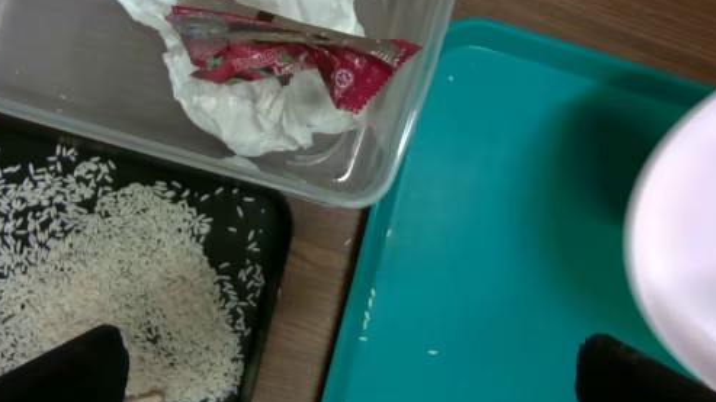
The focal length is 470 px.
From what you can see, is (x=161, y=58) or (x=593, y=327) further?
(x=593, y=327)

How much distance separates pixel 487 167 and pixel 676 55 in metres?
0.17

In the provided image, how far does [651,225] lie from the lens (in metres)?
0.28

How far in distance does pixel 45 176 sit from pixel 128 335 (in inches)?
4.50

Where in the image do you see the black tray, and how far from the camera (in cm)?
[269, 235], 31.3 cm

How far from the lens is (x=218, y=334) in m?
0.31

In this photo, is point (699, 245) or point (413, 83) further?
point (699, 245)

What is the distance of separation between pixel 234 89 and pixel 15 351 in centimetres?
21.6

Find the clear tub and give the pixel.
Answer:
(427,61)

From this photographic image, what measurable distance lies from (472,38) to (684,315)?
0.22 meters

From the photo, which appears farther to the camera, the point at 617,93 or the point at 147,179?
the point at 617,93

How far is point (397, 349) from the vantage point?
32.6 centimetres

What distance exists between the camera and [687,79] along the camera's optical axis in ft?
1.14

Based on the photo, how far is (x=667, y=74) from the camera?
33.0 cm

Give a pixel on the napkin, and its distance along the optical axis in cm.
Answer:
(259, 97), 28.5 cm

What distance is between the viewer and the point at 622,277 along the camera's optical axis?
343mm

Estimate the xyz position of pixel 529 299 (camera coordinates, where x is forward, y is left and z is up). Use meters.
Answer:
(0.335, -0.121, -0.069)

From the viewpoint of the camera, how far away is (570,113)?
33.4cm

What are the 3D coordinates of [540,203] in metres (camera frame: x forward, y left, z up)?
(0.333, -0.129, -0.002)

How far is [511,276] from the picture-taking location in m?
0.33
